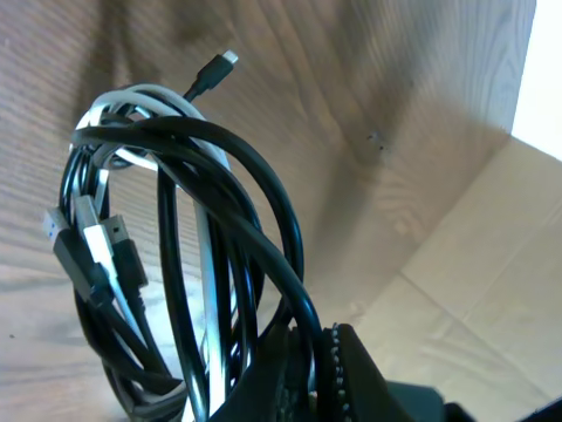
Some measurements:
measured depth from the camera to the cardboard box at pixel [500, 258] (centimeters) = 78
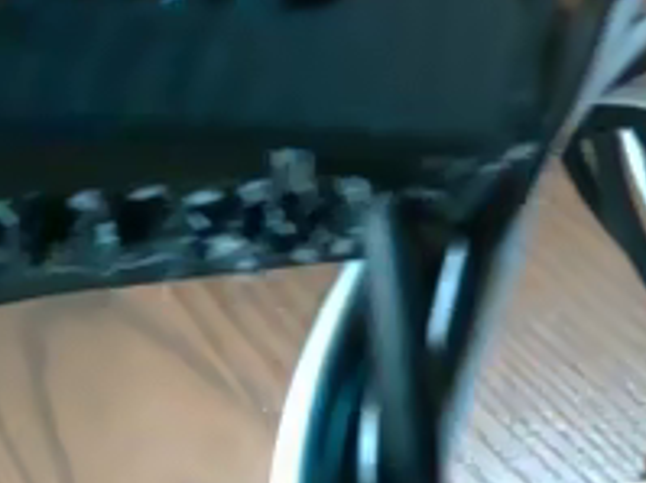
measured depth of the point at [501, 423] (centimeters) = 25
